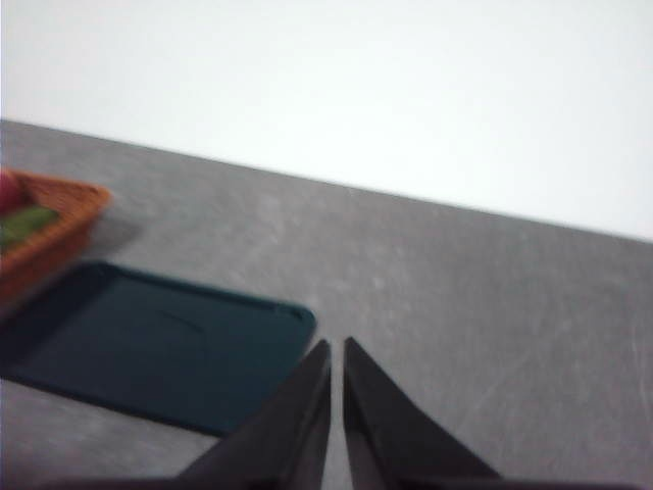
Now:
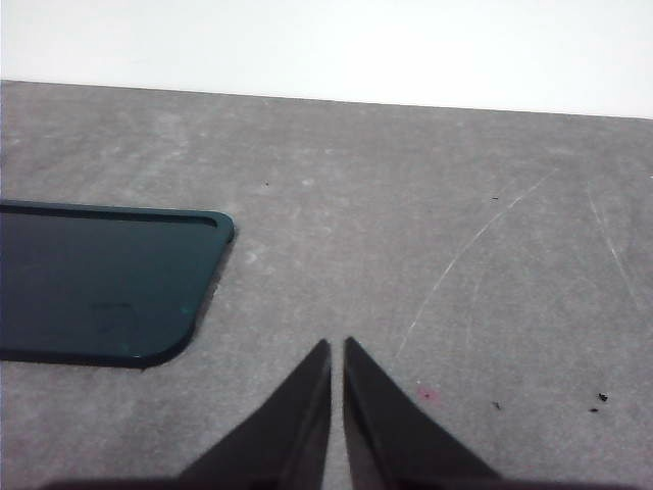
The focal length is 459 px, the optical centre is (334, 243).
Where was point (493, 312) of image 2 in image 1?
[523, 441]
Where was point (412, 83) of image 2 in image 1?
[483, 191]
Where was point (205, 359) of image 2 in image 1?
hidden
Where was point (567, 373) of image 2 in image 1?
out of view
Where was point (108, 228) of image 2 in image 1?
[219, 308]
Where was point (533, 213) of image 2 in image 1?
[576, 345]
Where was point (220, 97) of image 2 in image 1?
[313, 183]
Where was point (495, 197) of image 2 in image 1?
[543, 322]
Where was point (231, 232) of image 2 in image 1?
[311, 327]
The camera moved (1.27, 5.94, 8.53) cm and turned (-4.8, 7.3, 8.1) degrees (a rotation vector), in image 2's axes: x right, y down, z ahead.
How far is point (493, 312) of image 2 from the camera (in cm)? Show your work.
Match in image 1: (523, 441)
Lens distortion: small
Without the rotation = (523, 441) rotated by (4.8, -7.3, -8.1) degrees = (475, 367)
Disparity in y = 367 - 312 = 55 px
Pixels from centre = 367 - 243 = 124 px
Depth = (focal length * move down - pixels from centre * move ahead) / disparity = (459 * 5.94 - 124 * 8.53) / 55 = (2726.46 - 1057.72) / 55 = 1668.74 / 55 = 30.3 cm
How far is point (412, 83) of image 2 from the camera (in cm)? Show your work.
Match in image 1: (483, 191)
Lens distortion: small
Without the rotation = (483, 191) rotated by (4.8, -7.3, -8.1) degrees = (411, 138)
Disparity in y = 138 - 83 = 55 px
Pixels from centre = 138 - 243 = -105 px
Depth = (focal length * move down - pixels from centre * move ahead) / disparity = (459 * 5.94 - (-105) * 8.53) / 55 = (2726.46 - (-895.65)) / 55 = 3622.11 / 55 = 65.9 cm
